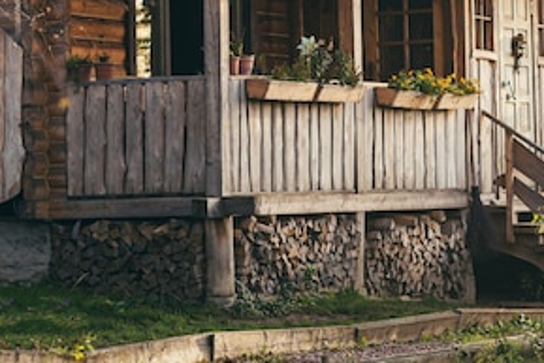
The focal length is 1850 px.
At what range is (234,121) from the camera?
1686 cm

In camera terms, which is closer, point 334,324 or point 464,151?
point 334,324

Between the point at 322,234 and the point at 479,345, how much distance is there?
385 centimetres

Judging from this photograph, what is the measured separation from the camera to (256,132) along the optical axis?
17166mm

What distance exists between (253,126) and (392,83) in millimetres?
2539

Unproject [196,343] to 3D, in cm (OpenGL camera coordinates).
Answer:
(-58, -125, -1441)

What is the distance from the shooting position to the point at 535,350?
546 inches

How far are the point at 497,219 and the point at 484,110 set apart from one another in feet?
4.73

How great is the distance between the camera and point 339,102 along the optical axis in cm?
1835

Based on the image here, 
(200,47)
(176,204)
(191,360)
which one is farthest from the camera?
(200,47)

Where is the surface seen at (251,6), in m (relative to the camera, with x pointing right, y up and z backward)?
(-0.24, 2.00, -21.15)

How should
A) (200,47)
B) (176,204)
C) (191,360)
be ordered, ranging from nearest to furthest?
1. (191,360)
2. (176,204)
3. (200,47)

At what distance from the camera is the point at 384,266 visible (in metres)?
19.4

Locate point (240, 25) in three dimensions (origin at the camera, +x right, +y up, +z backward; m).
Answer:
(-0.36, 1.77, -20.92)

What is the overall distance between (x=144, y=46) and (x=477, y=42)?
421 centimetres

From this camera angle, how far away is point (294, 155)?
58.3 ft

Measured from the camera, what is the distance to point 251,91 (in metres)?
16.9

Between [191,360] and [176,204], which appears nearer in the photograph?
[191,360]

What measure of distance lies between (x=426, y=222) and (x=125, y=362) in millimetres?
7079

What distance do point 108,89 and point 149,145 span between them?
71 cm

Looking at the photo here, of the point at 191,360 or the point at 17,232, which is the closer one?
the point at 191,360

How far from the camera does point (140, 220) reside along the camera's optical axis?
17.4m

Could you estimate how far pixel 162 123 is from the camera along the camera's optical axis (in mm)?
17062
